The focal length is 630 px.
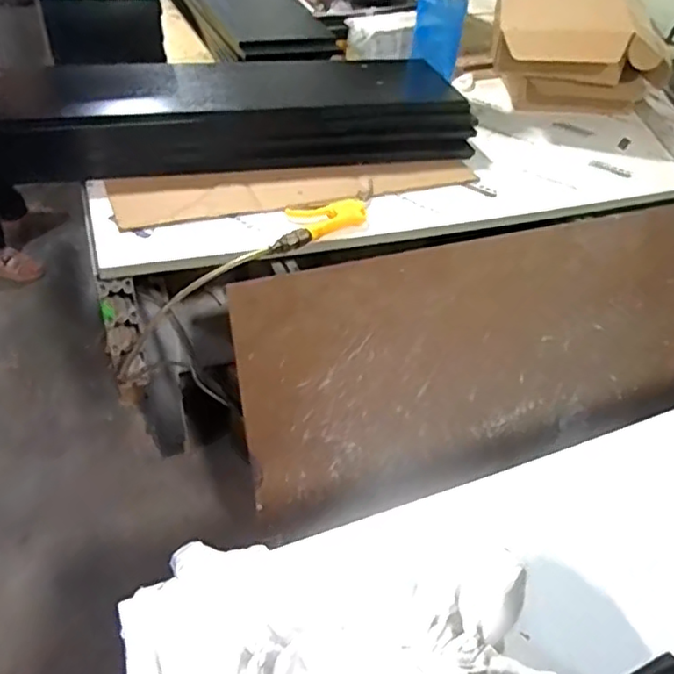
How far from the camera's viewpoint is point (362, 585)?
51.7cm

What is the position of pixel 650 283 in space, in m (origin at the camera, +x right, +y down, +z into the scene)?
(0.666, -0.115, 1.331)

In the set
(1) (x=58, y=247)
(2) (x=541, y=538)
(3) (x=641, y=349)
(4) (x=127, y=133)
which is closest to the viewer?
(2) (x=541, y=538)

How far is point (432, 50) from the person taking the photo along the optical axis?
4.386ft

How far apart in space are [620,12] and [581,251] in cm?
52.3

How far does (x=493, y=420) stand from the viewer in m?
1.327

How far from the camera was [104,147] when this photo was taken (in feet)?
3.448

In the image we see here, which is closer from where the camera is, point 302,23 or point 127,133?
point 127,133

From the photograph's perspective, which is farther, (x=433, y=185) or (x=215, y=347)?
(x=215, y=347)

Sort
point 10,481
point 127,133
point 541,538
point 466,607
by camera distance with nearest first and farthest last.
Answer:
point 466,607 → point 541,538 → point 127,133 → point 10,481

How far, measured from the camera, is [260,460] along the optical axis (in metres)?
1.148

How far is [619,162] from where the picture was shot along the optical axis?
1261mm

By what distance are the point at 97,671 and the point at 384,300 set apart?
1.108m

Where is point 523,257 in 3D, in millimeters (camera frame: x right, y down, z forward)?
(341, -145, 1147)

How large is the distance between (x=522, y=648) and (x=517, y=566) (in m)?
0.070

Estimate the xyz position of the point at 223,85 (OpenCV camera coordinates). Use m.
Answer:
(-0.203, -0.449, 1.119)

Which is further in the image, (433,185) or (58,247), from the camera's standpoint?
(58,247)

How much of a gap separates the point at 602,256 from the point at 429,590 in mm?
919

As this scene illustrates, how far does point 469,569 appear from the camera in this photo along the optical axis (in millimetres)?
549

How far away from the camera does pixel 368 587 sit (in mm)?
516

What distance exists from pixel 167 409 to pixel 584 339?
993mm

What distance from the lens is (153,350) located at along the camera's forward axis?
44.58 inches

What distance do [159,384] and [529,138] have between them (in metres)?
1.024
